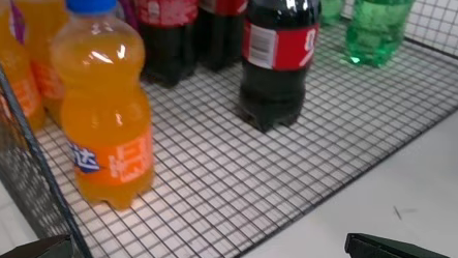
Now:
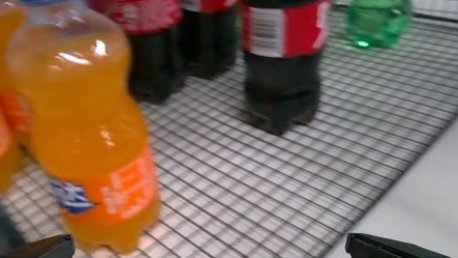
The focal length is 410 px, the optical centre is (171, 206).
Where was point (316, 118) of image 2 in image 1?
[298, 122]
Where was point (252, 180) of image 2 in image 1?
[232, 166]
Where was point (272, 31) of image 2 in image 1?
[266, 47]
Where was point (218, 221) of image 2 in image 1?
[198, 195]
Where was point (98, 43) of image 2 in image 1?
[121, 47]
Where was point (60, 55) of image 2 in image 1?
[91, 53]
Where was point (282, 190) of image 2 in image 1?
[254, 178]
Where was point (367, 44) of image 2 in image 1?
[359, 60]
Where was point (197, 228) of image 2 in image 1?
[180, 198]
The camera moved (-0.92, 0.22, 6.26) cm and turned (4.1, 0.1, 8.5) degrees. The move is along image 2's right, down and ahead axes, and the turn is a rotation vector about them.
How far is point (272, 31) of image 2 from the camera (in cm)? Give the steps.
Match in image 1: (266, 47)
Lens distortion: small
With the camera's turn undone = (266, 47) rotated by (-4.1, -0.1, -8.5) degrees = (241, 68)
Shift in y = 68 - 31 = 37 px
Pixels from centre = 68 - 206 = -138 px
Depth = (focal length × move down - pixels from centre × move ahead) / shift = (410 × 0.22 - (-138) × 6.26) / 37 = (90.2 - (-863.88)) / 37 = 954.08 / 37 = 25.8 cm
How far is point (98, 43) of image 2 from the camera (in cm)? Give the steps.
Match in image 1: (121, 47)
Lens distortion: small
With the camera's turn undone = (121, 47) rotated by (-4.1, -0.1, -8.5) degrees = (101, 89)
Shift in y = 89 - 43 = 46 px
Pixels from centre = 89 - 206 = -117 px
Depth = (focal length × move down - pixels from centre × move ahead) / shift = (410 × 0.22 - (-117) × 6.26) / 46 = (90.2 - (-732.42)) / 46 = 822.62 / 46 = 17.9 cm
